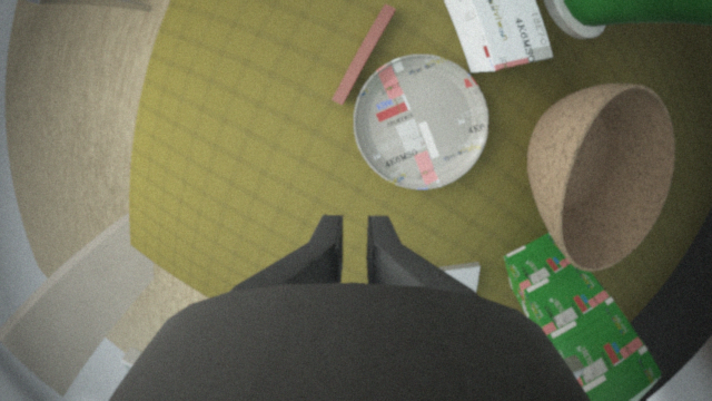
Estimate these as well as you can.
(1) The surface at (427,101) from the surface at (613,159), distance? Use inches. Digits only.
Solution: 10
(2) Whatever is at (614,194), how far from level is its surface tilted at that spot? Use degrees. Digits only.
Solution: 72
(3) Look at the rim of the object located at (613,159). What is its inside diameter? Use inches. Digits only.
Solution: 7
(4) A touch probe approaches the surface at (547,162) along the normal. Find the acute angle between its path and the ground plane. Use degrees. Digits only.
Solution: 9
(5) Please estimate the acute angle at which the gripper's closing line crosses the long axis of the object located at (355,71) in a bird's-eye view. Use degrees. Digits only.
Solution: 63
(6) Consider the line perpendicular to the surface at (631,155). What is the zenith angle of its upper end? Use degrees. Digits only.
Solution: 73
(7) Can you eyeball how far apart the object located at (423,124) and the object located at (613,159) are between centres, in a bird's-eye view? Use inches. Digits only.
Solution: 8
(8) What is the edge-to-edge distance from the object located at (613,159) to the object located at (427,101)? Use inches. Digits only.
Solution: 2
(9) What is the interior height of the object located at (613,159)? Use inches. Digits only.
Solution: 4
